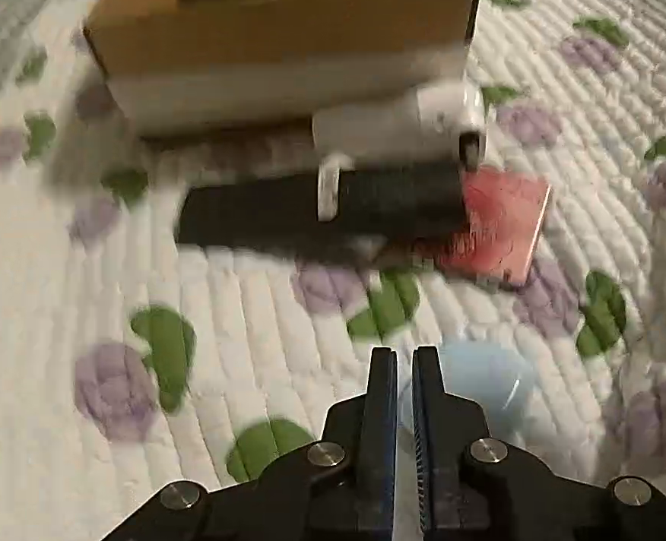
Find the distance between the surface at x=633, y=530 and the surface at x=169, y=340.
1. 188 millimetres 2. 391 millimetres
1
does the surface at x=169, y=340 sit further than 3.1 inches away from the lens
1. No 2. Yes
2
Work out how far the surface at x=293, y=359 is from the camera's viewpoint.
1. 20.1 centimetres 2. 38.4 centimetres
1
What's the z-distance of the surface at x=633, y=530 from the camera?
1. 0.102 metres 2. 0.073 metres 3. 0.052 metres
3
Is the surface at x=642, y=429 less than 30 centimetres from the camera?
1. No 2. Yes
2
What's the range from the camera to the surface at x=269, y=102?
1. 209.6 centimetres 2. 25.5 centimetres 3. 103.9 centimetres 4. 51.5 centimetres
2
